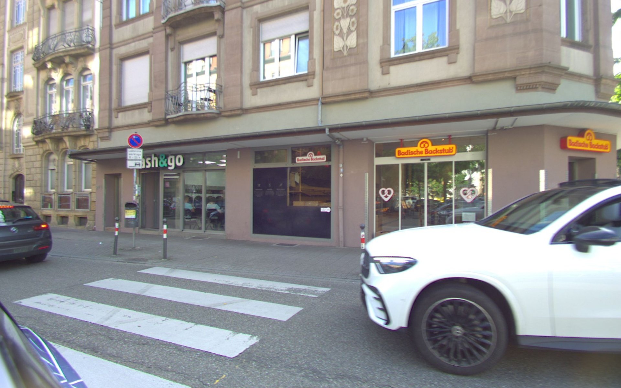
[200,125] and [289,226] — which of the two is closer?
[289,226]

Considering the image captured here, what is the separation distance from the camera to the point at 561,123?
710cm

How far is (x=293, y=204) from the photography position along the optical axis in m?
9.95

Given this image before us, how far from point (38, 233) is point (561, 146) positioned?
37.3ft

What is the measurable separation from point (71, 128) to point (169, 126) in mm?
6298

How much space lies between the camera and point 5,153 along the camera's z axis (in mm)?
17779

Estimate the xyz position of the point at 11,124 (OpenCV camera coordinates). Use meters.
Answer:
(-16.27, -3.67, 17.82)

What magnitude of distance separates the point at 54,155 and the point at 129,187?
5830 mm

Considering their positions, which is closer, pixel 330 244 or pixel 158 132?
pixel 330 244

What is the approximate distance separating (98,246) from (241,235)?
4.33 metres

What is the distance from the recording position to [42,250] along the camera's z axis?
6773 millimetres

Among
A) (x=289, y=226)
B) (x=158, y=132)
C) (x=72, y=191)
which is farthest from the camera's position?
(x=72, y=191)

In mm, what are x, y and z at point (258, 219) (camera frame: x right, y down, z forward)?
(-1488, 805, 10243)

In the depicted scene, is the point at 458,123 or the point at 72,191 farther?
the point at 72,191

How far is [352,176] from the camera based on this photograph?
8901mm

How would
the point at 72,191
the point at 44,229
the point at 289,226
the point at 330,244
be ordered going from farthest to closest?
the point at 72,191, the point at 289,226, the point at 330,244, the point at 44,229

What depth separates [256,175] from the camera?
10.3m

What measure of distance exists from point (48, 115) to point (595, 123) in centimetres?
2170

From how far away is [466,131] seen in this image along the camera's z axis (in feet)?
26.6

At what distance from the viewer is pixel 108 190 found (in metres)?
13.9

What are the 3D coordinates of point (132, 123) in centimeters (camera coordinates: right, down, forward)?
(-711, -275, 1322)

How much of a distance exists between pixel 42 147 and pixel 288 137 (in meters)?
14.4

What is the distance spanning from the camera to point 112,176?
1404 cm
